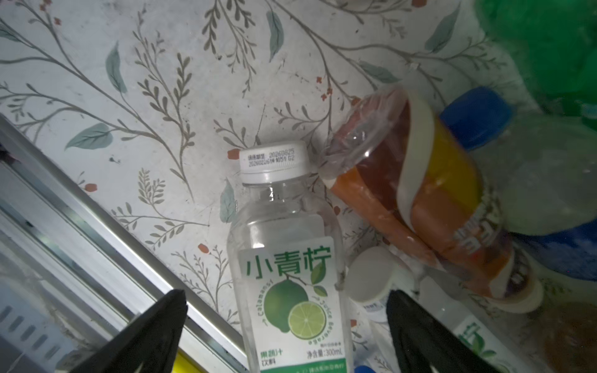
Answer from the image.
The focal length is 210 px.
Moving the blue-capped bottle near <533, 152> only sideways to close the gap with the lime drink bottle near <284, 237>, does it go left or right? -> Left
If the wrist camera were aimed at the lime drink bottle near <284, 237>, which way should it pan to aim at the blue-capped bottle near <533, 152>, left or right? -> Right
